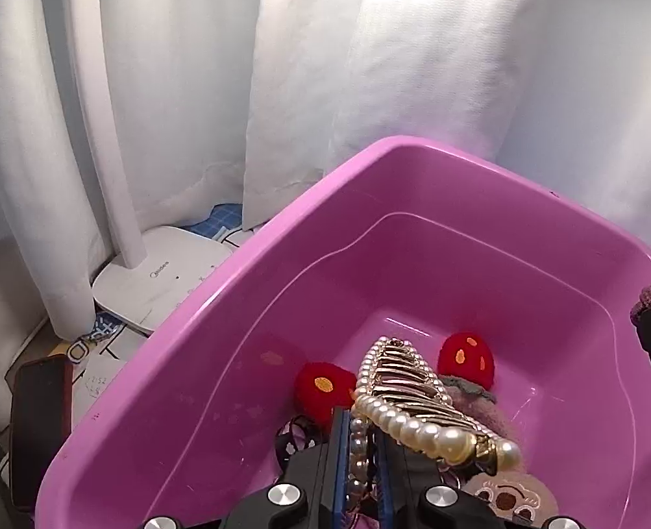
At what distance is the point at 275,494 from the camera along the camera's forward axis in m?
0.071

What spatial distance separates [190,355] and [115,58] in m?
0.284

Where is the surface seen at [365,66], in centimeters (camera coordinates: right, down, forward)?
(2.8, -15.5, 28.2)

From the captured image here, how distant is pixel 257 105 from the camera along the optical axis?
35.9cm

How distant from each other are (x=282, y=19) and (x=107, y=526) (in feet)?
1.216

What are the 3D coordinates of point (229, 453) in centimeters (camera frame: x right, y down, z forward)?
(-6.2, 11.5, 22.3)

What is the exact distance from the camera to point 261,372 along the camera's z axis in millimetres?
235

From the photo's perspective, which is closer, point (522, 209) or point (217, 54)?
point (522, 209)

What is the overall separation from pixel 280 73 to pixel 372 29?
0.371 feet

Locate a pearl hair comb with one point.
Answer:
(428, 412)

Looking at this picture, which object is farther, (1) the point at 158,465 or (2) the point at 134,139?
(2) the point at 134,139

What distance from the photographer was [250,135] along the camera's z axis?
38.3 centimetres

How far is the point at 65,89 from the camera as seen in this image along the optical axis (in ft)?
0.902

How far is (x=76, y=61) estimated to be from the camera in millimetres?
254

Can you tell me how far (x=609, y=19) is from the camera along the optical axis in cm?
20.5

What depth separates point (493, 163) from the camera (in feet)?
0.969

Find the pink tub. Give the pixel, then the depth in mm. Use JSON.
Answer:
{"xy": [204, 352], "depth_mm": 174}

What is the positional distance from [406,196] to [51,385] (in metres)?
0.378
